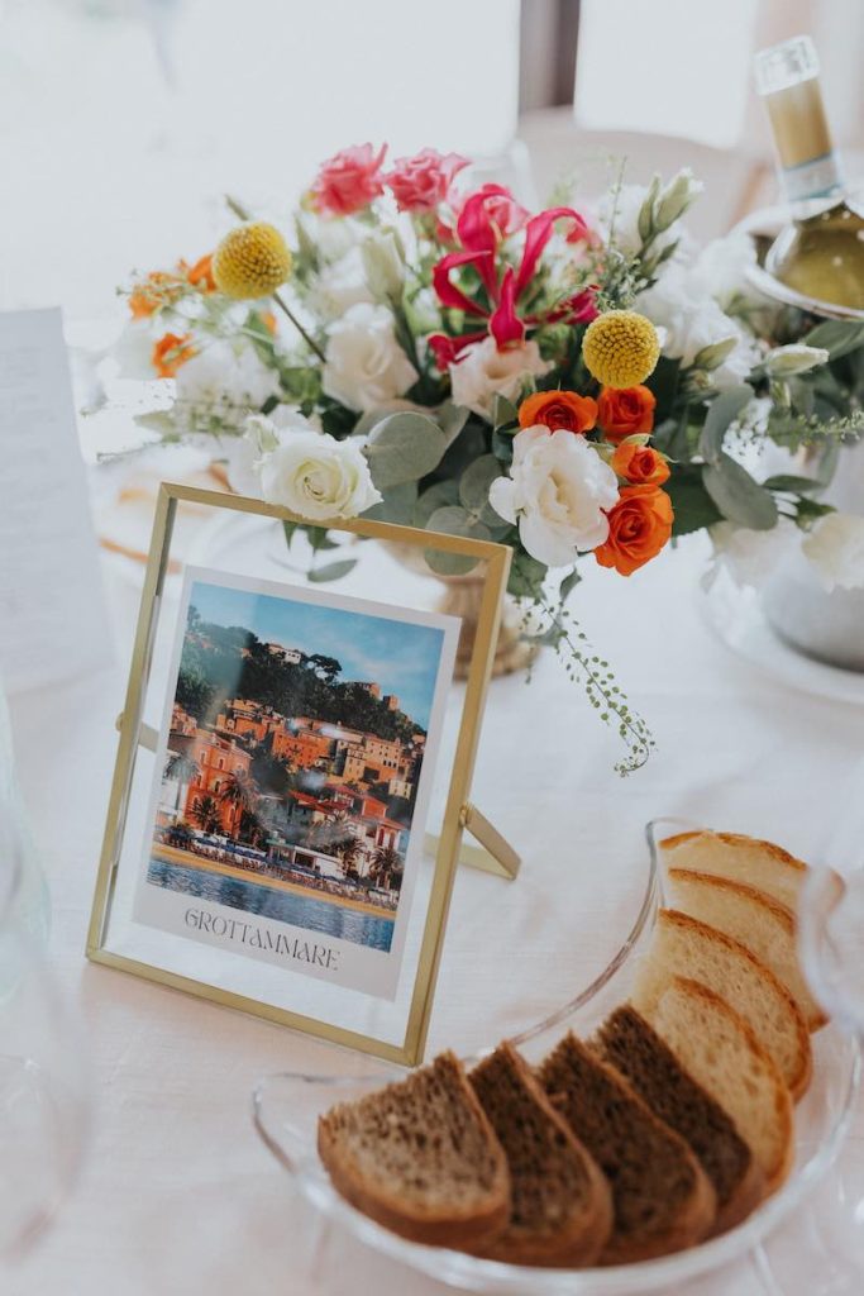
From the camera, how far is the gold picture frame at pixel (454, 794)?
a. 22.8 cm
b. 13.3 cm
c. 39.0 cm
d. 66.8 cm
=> d
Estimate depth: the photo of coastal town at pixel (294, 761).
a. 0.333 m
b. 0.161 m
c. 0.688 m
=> c
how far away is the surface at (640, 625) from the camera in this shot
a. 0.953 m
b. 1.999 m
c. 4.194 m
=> a
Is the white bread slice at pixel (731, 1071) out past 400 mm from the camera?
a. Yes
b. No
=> a
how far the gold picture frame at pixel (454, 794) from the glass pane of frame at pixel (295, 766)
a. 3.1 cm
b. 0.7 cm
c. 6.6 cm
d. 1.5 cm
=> c
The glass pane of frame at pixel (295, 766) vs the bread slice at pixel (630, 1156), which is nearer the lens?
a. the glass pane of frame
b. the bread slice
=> b
